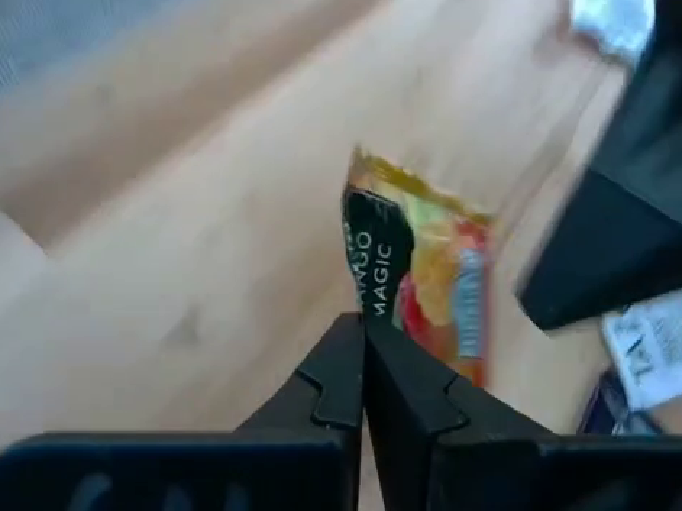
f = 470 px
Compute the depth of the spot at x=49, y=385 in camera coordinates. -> 10.7 cm
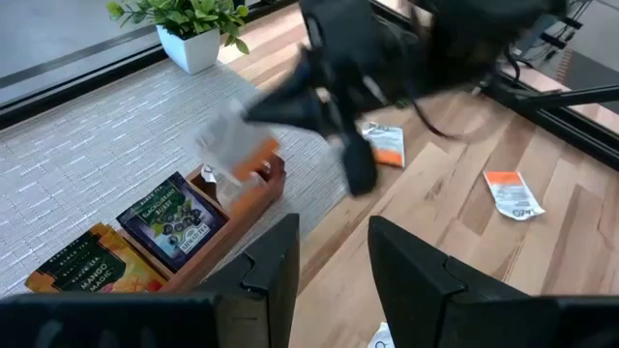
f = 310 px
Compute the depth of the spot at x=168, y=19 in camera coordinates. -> 40.8 cm
